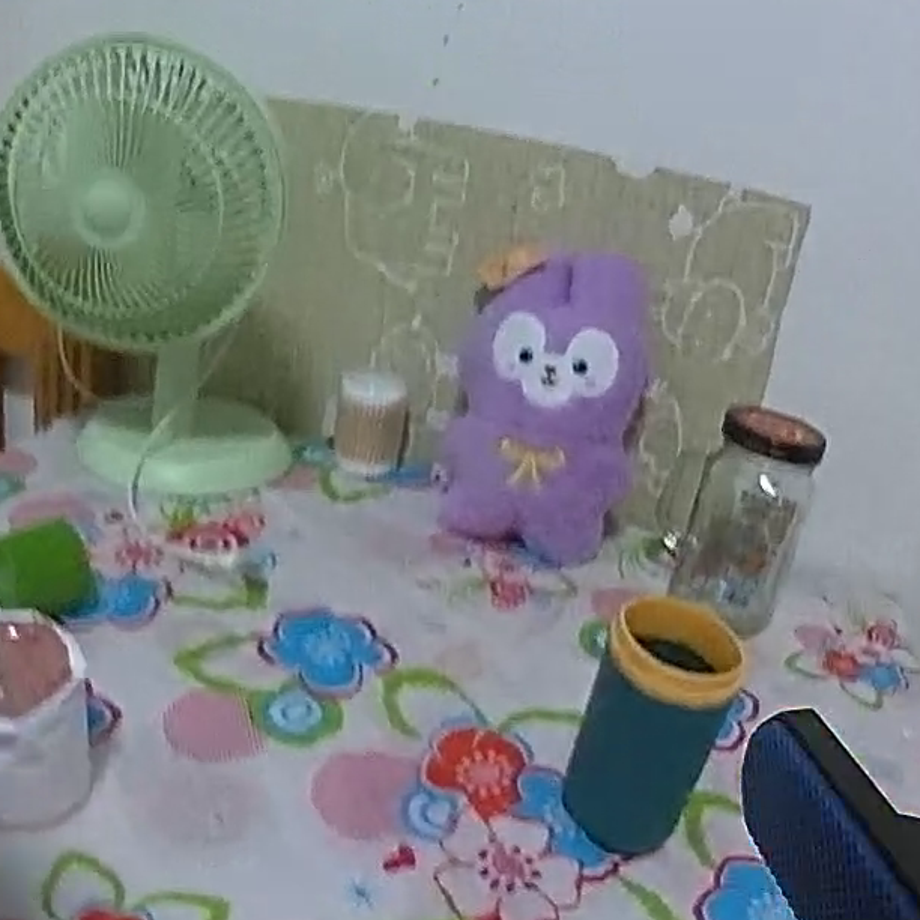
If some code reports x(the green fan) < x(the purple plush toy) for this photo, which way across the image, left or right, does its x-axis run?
right
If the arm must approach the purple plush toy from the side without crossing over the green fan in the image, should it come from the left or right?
right
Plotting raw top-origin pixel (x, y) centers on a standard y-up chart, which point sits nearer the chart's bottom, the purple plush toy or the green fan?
the green fan
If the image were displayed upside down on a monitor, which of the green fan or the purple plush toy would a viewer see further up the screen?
the purple plush toy
